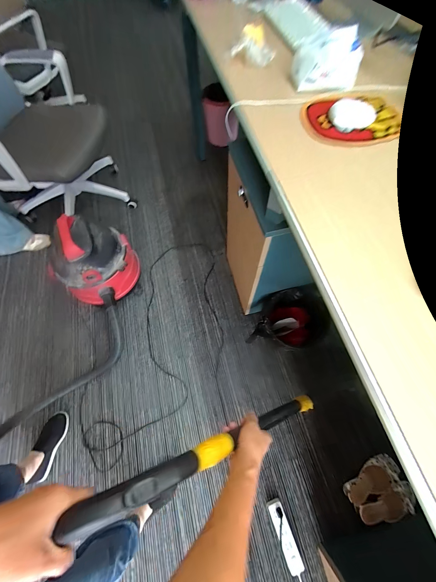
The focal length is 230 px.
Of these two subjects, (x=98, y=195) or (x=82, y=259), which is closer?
(x=82, y=259)

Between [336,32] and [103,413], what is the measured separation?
145.5cm

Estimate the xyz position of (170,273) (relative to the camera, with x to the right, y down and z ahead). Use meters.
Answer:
(-0.268, -0.098, 1.268)

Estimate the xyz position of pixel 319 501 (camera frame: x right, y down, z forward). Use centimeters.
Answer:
(37.8, 78.2, 84.6)

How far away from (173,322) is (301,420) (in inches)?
28.29

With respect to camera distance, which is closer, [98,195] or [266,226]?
[266,226]

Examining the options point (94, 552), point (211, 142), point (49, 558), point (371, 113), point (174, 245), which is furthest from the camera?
point (211, 142)

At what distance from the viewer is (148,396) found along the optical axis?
101.2cm

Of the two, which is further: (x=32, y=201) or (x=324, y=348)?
(x=32, y=201)

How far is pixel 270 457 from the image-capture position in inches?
35.94

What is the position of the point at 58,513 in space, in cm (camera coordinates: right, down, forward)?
(-17.8, 24.8, 25.4)

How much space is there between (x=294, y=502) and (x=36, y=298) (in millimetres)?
1580

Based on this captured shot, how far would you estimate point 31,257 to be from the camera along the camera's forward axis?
1346 millimetres

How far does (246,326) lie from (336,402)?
499 millimetres

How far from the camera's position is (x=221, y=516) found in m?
0.291

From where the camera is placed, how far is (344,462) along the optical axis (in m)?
0.892

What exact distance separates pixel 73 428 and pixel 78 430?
0.076ft

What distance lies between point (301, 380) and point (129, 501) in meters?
0.905

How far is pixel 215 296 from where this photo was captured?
1202mm

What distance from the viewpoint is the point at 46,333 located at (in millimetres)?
1164

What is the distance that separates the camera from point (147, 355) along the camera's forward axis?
108.3 centimetres

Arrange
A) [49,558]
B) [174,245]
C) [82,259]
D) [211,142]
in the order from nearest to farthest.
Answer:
[49,558], [82,259], [174,245], [211,142]

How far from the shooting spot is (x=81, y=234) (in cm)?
88.1
